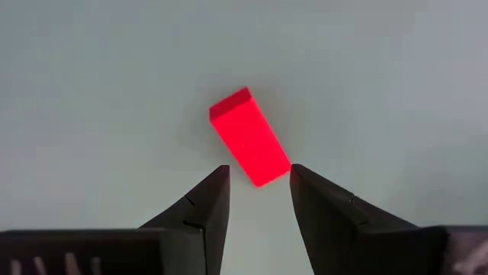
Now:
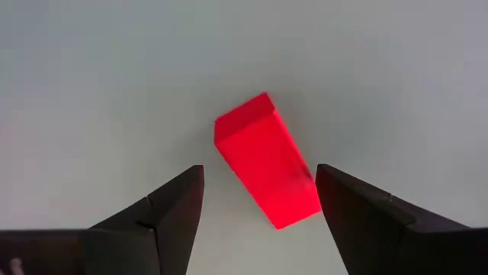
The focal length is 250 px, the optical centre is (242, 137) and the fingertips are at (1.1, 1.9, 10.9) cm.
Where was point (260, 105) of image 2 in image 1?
[243, 96]
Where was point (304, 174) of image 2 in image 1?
[277, 145]
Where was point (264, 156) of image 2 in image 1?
[247, 131]
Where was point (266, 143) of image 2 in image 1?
[247, 121]
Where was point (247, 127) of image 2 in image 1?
[234, 110]
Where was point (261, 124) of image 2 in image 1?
[244, 108]
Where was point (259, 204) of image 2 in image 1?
[244, 169]
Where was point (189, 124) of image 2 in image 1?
[191, 111]
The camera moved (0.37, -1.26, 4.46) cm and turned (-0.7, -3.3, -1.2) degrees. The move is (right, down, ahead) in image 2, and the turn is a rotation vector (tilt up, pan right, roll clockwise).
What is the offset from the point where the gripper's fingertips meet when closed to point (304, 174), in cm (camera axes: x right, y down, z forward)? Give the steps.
Match in image 1: (277, 145)
Lens distortion: small
Without the rotation = (277, 145) rotated by (0.7, 3.3, 1.2) degrees = (292, 143)
Parallax in y = 143 − 174 = -31 px
Pixels from centre = 143 − 137 = 6 px
Depth = (focal length × move down − pixels from centre × move ahead) / parallax = (250 × (-1.26) − 6 × 4.46) / (-31) = (-315 − 26.76) / (-31) = -341.76 / (-31) = 11.0 cm
Right of the camera = (x − centre x) × depth / focal length = (304 − 242) × 11.0 / 250 = 2.7 cm
Down from the camera = (y − centre y) × depth / focal length = (174 − 137) × 11.0 / 250 = 1.6 cm
From the fingertips = (right, down, depth) − fingertips = (2.7, 1.6, 11.0) − (1.1, 1.9, 10.9) = (1.6, -0.3, 0.1) cm
If I closed now, would that point be between the fingertips? yes
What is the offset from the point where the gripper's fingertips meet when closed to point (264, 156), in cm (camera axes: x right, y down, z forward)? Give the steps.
Match in image 1: (247, 131)
Lens distortion: small
Without the rotation = (247, 131) rotated by (0.7, 3.3, 1.2) degrees = (262, 128)
Parallax in y = 128 − 156 = -28 px
Pixels from centre = 128 − 137 = -9 px
Depth = (focal length × move down − pixels from centre × move ahead) / parallax = (250 × (-1.26) − (-9) × 4.46) / (-28) = (-315 − (-40.14)) / (-28) = -274.86 / (-28) = 9.8 cm
Right of the camera = (x − centre x) × depth / focal length = (264 − 242) × 9.8 / 250 = 0.9 cm
Down from the camera = (y − centre y) × depth / focal length = (156 − 137) × 9.8 / 250 = 0.7 cm
From the fingertips = (right, down, depth) − fingertips = (0.9, 0.7, 9.8) − (1.1, 1.9, 10.9) = (-0.2, -1.2, -1.1) cm
If I closed now, would that point be between the fingertips? maybe
